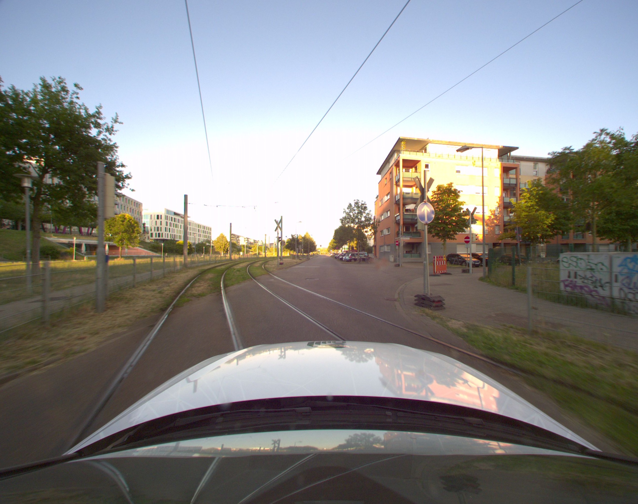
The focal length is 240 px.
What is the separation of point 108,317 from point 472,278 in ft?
49.9

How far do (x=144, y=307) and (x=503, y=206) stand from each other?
43226 mm

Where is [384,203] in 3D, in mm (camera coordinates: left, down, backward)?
(-10621, -8202, -41787)

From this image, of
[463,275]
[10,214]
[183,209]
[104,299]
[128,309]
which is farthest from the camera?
[10,214]

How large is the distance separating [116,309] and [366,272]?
14790mm

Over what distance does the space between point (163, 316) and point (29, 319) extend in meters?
2.11

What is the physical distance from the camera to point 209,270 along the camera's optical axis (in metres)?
18.3

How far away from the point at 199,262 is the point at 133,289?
54.9 feet

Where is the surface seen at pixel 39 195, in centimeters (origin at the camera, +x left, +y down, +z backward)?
(1522, -289, -1277)

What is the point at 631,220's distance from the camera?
11755 mm

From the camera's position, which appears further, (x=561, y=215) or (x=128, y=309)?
(x=561, y=215)

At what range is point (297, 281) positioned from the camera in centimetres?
1253

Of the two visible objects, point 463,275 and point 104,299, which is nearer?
point 104,299

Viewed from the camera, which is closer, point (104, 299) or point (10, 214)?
point (104, 299)

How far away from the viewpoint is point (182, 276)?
14.3 meters

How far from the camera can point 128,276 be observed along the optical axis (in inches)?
345

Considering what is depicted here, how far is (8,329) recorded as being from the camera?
3796 mm

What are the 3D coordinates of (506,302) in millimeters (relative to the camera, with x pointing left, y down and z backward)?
(-5373, 1492, -7005)

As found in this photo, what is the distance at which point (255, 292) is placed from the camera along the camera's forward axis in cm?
896

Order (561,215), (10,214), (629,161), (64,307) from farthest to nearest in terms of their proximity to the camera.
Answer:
(10,214) > (561,215) > (629,161) > (64,307)

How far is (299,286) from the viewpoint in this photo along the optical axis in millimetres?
10695

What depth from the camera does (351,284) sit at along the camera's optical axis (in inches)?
444

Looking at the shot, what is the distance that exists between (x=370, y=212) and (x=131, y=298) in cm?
3090
